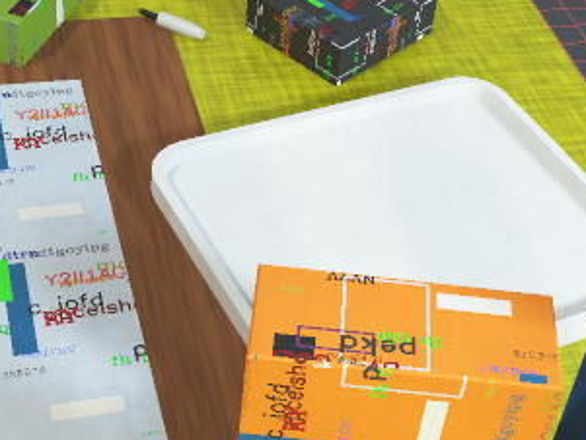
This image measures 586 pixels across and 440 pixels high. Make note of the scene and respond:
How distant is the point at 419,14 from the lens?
28.69 inches

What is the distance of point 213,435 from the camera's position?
0.51m

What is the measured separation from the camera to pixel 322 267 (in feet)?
1.92

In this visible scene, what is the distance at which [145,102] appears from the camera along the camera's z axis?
0.67 metres

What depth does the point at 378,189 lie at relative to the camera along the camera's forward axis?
633 millimetres

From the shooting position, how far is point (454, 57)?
0.73 metres
